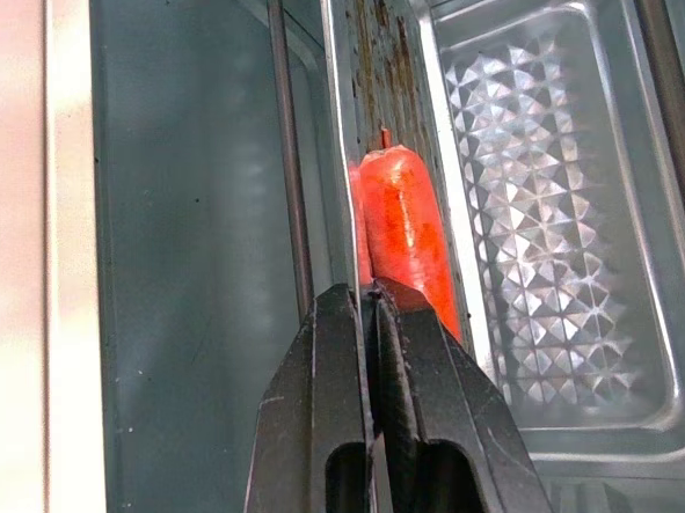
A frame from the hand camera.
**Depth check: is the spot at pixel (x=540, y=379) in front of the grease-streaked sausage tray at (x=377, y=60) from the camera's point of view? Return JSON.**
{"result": false}

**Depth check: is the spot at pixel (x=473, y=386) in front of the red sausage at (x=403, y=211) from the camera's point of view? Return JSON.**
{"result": true}

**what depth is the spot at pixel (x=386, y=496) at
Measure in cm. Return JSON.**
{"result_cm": 7.3}

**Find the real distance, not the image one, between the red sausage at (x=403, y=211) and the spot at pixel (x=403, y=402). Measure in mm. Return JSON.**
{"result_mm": 57}

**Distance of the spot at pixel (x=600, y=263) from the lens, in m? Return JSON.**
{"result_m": 0.241}

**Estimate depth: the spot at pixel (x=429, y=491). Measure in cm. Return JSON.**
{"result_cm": 6.2}

